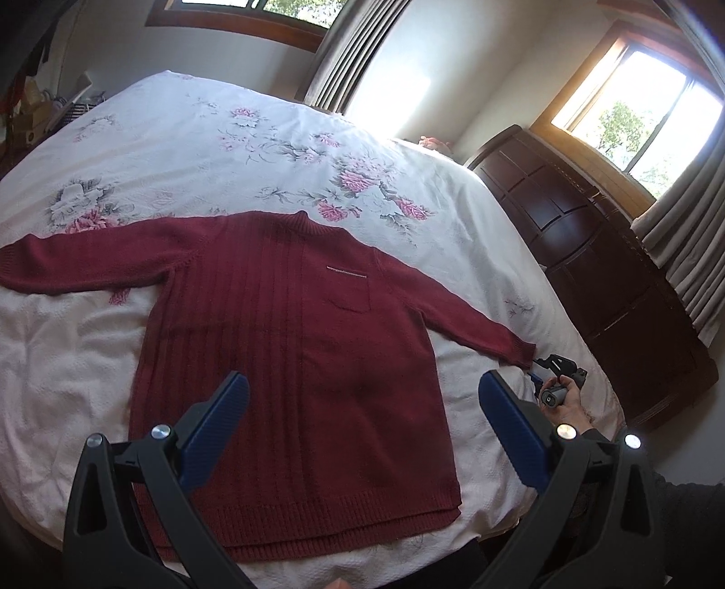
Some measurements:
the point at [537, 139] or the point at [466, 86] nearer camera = point at [537, 139]
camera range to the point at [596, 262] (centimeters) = 84
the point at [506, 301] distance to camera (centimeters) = 74
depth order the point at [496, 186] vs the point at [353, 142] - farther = point at [496, 186]
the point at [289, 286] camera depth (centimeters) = 45
